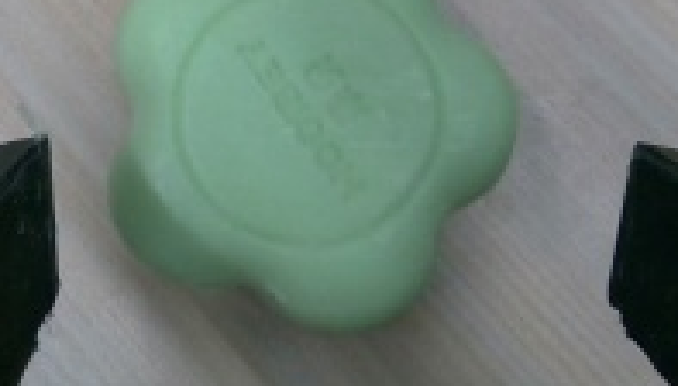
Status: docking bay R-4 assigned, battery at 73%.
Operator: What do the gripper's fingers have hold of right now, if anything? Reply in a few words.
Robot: Nothing at the moment.
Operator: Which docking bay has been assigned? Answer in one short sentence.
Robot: The assigned docking bay is R-4.
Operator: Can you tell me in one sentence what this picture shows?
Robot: A green, flower-shaped bar of soap lies on a pale wood-grain surface between two open black gripper fingers.
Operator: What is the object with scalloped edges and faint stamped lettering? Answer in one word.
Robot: Soap
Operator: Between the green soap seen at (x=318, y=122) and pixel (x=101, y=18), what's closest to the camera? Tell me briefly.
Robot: the green soap seen at (x=318, y=122)
